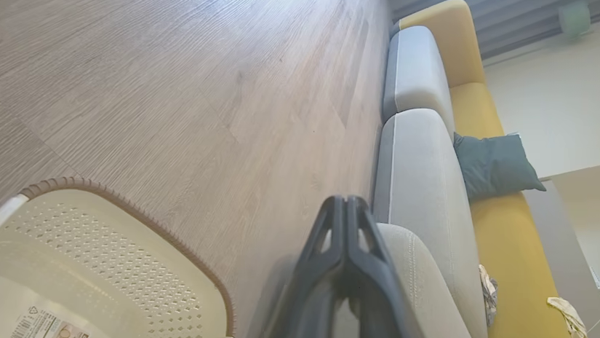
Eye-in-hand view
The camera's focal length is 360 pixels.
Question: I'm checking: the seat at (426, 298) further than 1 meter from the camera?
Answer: No

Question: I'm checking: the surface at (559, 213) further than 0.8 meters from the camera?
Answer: Yes

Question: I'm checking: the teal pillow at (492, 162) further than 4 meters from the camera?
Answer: No

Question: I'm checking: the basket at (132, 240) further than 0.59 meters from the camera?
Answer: No

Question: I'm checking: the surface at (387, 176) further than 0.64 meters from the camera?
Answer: Yes

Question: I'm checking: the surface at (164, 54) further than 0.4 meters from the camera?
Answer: Yes

